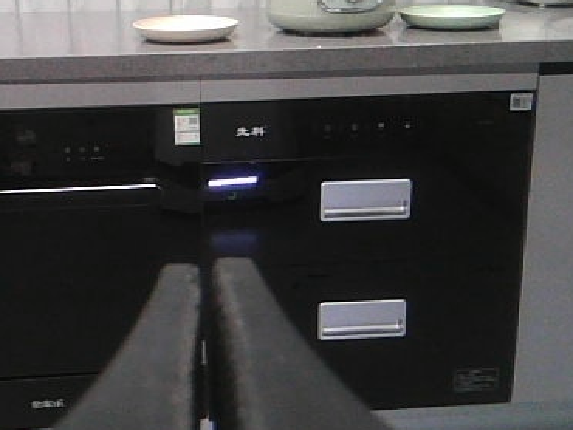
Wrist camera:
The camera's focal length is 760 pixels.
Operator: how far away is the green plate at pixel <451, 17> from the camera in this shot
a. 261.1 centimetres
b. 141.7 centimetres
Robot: b
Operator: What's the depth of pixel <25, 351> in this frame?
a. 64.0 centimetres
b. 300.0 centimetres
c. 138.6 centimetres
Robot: c
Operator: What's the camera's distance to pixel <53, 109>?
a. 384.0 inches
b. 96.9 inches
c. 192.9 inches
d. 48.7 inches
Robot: d
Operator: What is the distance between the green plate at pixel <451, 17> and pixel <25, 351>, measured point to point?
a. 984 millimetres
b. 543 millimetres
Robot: a
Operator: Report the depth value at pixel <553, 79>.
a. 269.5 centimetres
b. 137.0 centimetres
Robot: b
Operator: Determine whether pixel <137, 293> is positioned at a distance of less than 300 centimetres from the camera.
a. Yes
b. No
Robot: a
